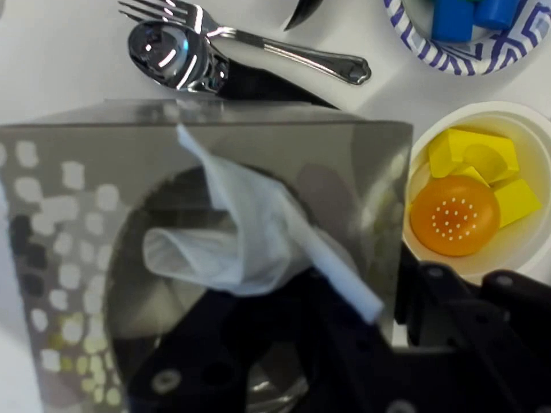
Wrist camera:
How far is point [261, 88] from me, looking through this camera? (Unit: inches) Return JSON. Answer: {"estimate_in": 12.6}
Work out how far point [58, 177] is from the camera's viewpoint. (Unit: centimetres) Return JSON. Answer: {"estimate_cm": 11.3}
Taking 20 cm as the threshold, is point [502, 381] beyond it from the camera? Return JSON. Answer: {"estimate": false}
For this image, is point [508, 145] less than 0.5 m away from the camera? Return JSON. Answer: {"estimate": true}
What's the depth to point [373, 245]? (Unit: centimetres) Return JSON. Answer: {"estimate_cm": 13.1}
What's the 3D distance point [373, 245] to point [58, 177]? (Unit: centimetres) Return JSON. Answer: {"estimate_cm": 9.2}
